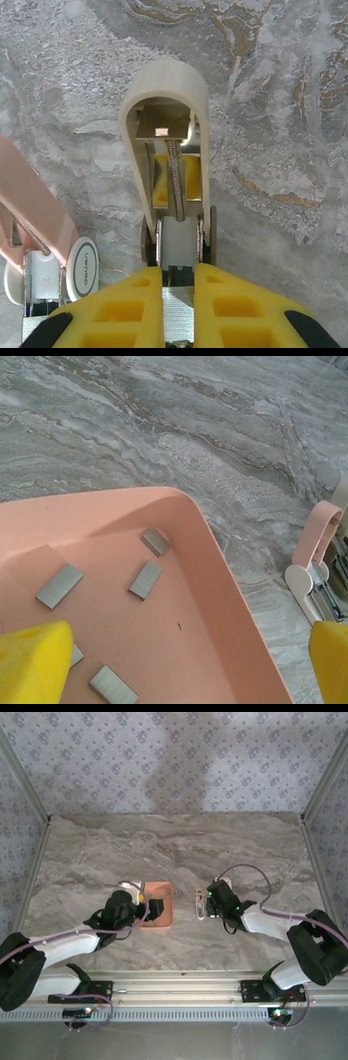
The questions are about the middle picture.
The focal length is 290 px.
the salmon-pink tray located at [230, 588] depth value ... 17 centimeters
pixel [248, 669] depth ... 17 centimeters
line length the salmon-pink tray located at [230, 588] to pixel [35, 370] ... 26 centimeters
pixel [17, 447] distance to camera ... 22 centimeters
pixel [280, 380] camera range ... 46 centimeters
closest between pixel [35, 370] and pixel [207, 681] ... pixel [207, 681]
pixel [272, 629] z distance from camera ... 22 centimeters
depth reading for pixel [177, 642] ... 18 centimeters
